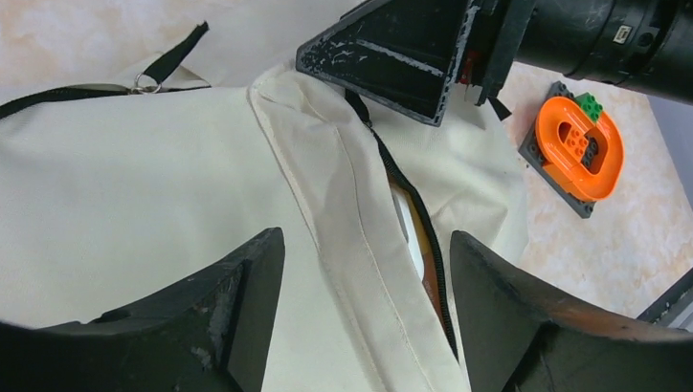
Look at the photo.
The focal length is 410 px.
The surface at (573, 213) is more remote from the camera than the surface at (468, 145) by 26.3 cm.
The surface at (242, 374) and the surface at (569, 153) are 47.5 cm apart.
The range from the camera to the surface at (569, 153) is 47.1 cm.
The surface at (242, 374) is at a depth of 10.5 cm.
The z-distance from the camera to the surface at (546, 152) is 46.1 cm.
